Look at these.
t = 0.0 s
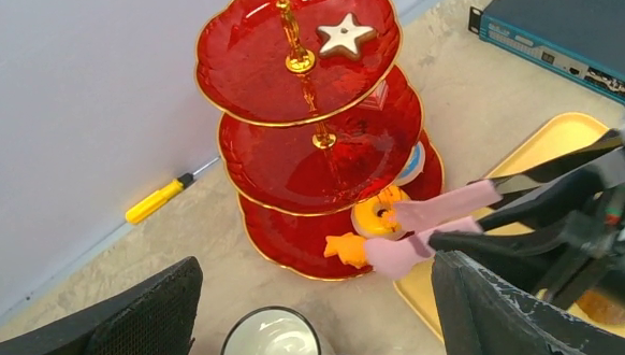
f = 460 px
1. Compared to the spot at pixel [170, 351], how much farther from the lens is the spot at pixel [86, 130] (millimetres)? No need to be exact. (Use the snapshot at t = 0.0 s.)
Behind the spot at pixel [170, 351], at a greater camera distance, sits the spot at pixel [86, 130], by 395 mm.
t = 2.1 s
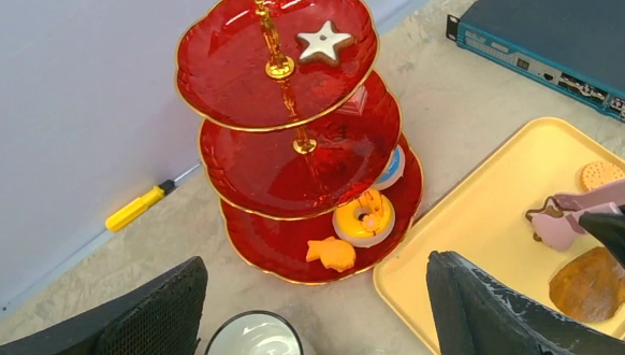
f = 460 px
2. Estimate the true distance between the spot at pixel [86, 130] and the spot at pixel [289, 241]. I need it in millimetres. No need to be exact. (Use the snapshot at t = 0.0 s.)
The 3D distance between the spot at pixel [86, 130] and the spot at pixel [289, 241] comes to 249 mm.
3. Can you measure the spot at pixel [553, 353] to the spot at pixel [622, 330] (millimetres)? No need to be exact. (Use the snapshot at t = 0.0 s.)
From the spot at pixel [553, 353] to the spot at pixel [622, 330] it is 451 mm.
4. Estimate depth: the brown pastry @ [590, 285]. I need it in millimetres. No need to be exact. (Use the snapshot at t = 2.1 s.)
From the lens, the brown pastry @ [590, 285] is about 424 mm away.
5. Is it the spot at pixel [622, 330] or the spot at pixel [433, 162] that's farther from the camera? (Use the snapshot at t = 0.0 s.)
Of the spot at pixel [622, 330] and the spot at pixel [433, 162], the camera is farther from the spot at pixel [433, 162].
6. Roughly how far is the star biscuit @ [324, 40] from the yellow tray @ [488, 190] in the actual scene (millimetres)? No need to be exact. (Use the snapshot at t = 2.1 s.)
The estimated distance from the yellow tray @ [488, 190] to the star biscuit @ [324, 40] is 275 mm.
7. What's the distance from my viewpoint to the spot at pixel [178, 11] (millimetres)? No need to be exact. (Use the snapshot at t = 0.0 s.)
The z-distance from the camera to the spot at pixel [178, 11] is 491 mm.
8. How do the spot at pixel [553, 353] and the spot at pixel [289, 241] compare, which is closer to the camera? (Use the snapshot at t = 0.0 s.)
Depth-wise, of the spot at pixel [553, 353] and the spot at pixel [289, 241], the nearer is the spot at pixel [553, 353].
